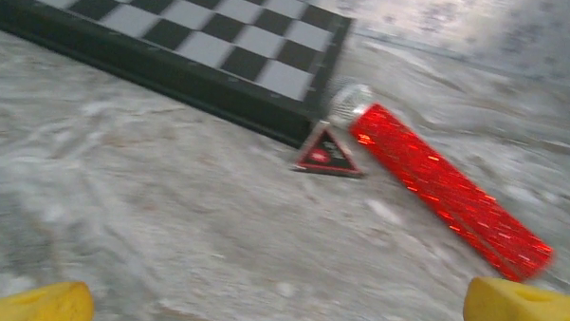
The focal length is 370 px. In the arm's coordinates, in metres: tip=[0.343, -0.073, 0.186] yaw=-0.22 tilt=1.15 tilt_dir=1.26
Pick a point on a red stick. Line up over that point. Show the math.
Red stick: pixel (443, 189)
Spot straight below the gripper: below the picture
Error right in the picture: about 0.166 m
Error up in the picture: about 0.145 m
Picture right, in the arm's axes = (cos(yaw), sin(yaw)) = (cos(-0.22), sin(-0.22)) = (0.976, -0.218)
Picture up, in the arm's axes = (-sin(yaw), cos(yaw)) = (0.218, 0.976)
Move = error right * picture right + error up * picture up = 0.166 * (0.976, -0.218) + 0.145 * (0.218, 0.976) = (0.194, 0.105) m
New position = tip + move = (0.343, -0.073) + (0.194, 0.105) = (0.537, 0.032) m
Distance to move = sqrt(0.194^2 + 0.105^2) = 0.221 m
Lined up to begin with (within 0.02 m)? 0.221 >= 0.02, so no
